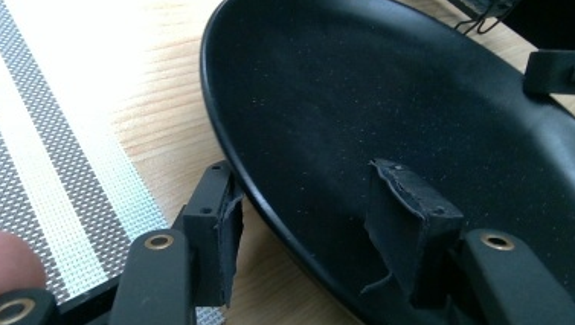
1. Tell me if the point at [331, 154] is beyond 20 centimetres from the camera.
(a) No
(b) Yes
a
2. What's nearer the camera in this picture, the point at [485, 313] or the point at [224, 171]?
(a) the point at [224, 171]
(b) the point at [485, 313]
b
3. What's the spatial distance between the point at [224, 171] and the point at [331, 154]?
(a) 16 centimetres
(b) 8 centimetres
b
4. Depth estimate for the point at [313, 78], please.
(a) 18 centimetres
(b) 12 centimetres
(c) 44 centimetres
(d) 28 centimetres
a
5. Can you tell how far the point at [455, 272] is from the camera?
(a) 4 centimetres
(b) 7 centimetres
b
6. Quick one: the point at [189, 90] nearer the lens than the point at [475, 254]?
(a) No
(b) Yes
a
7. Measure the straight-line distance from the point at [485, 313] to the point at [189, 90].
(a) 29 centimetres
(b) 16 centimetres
b
